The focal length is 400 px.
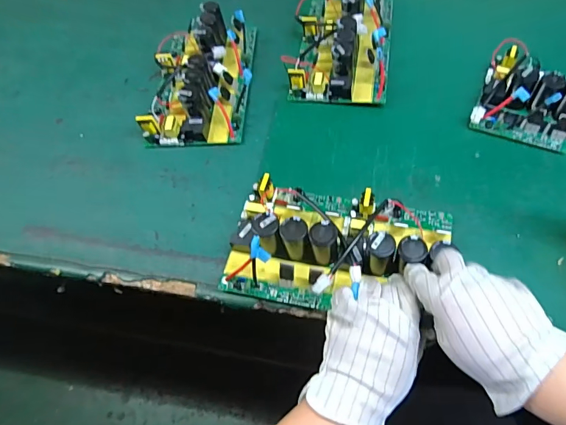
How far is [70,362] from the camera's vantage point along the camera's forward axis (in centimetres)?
118.4

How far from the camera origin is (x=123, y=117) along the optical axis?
1.996 feet

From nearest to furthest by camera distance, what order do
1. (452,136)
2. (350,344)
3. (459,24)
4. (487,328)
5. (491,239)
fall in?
(487,328) → (350,344) → (491,239) → (452,136) → (459,24)

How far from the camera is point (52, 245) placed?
51.5 centimetres

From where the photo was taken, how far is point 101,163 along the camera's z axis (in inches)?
22.97

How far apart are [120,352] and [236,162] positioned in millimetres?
850

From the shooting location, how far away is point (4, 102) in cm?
66.9

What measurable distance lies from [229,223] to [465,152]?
1.022 feet

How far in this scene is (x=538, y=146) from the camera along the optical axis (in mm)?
478

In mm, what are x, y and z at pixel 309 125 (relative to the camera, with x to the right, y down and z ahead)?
(39, -122, 555)

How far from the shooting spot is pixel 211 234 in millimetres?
490

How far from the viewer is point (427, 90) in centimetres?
54.6

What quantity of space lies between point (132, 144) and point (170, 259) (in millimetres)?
200

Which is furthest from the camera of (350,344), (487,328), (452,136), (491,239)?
(452,136)

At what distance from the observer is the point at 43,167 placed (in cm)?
59.5

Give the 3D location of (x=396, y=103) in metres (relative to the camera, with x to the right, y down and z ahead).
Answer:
(0.159, -0.151, 0.540)

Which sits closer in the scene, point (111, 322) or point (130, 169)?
point (130, 169)

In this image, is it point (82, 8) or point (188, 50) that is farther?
point (82, 8)

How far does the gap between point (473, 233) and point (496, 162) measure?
0.111 m

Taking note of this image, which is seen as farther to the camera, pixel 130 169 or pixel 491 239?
pixel 130 169

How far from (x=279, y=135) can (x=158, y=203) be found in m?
0.182

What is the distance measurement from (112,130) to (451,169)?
1.564 feet

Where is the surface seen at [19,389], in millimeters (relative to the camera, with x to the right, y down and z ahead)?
(-720, 487, 1185)
